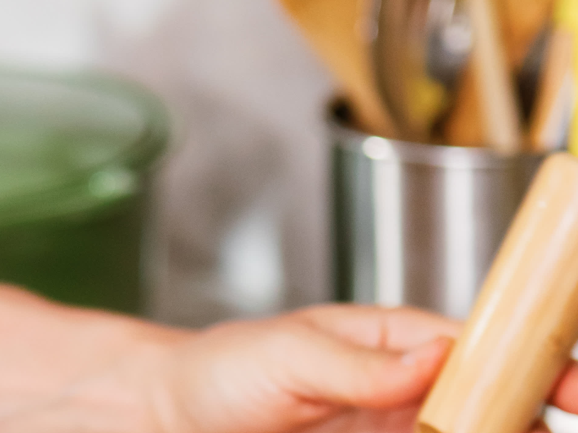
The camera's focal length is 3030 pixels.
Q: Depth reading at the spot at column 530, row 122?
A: 1.30 m
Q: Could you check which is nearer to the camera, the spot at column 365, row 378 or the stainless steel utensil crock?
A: the spot at column 365, row 378
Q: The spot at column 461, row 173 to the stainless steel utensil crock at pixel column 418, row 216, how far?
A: 0.03 m
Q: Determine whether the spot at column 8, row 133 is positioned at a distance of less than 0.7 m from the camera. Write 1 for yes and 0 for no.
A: 0
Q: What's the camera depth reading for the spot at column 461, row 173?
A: 1.26 m
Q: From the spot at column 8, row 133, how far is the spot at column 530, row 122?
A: 0.26 m
